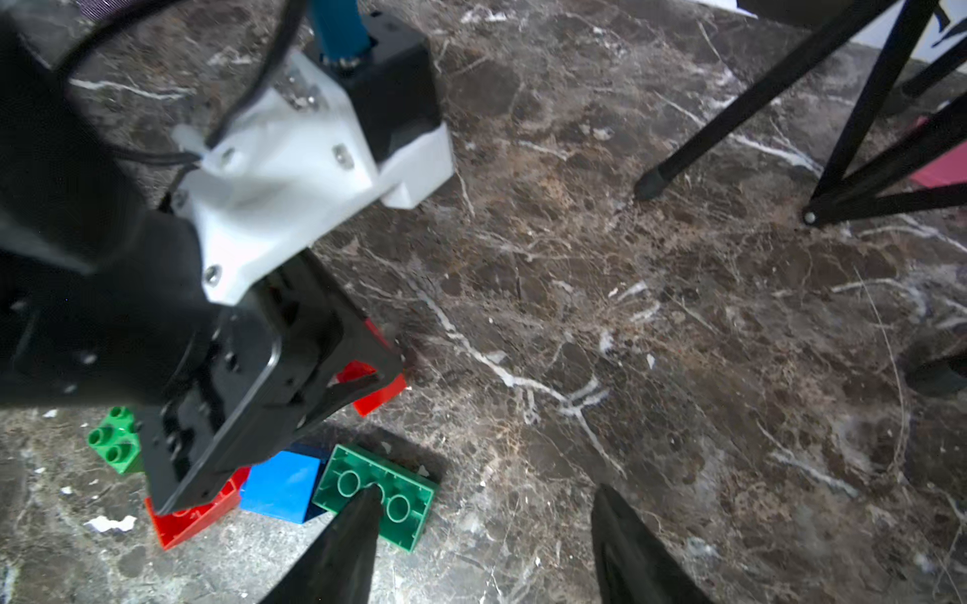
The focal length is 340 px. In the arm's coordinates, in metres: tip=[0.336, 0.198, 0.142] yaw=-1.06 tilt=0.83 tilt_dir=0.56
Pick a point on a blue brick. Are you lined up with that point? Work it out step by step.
Blue brick: at (280, 485)
Going straight down, the gripper lands at: (490, 474)
Offset right in the picture ≈ -0.116 m
Offset up in the picture ≈ -0.005 m
Picture right, in the arm's axes = (cos(yaw), sin(yaw)) = (cos(-1.06), sin(-1.06)) = (0.489, -0.872)
Picture up, in the arm's axes = (-sin(yaw), cos(yaw)) = (0.872, 0.489)
Move = offset right × picture right + offset up × picture up = -0.116 × (0.489, -0.872) + (-0.005) × (0.872, 0.489) = (-0.061, 0.099) m
New position = tip + move = (0.336, 0.198) + (-0.061, 0.099) = (0.275, 0.297) m
Distance to move = √((-0.061)² + 0.099²) = 0.116 m
Lined up (within 0.02 m)? 0.116 ≥ 0.02, so no
